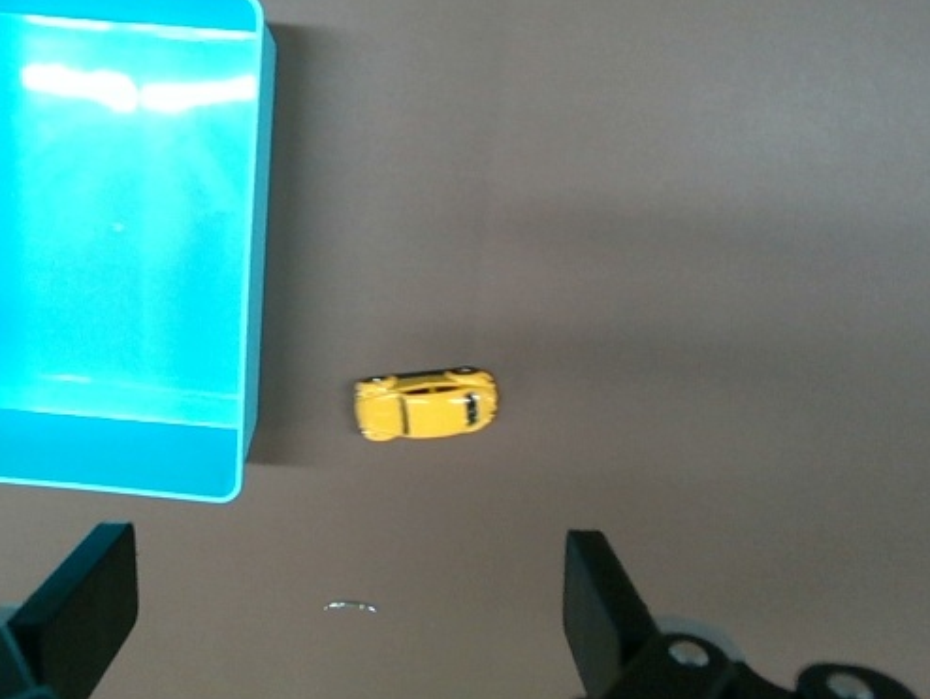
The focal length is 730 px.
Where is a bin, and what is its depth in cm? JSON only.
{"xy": [74, 251], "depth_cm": 55.0}
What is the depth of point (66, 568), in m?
0.129
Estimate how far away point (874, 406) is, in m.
0.571
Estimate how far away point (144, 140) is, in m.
0.533
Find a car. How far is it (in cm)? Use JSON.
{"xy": [428, 406], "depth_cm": 53.7}
